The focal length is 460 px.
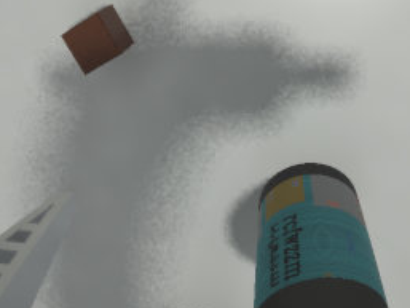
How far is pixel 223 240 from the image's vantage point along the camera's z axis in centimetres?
32.5

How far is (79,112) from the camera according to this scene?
0.293 m

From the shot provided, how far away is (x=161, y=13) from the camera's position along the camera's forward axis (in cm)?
25.5

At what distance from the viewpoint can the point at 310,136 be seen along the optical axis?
0.279 metres

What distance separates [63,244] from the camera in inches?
13.77

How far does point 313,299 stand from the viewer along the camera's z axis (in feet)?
0.604

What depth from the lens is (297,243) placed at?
0.221m
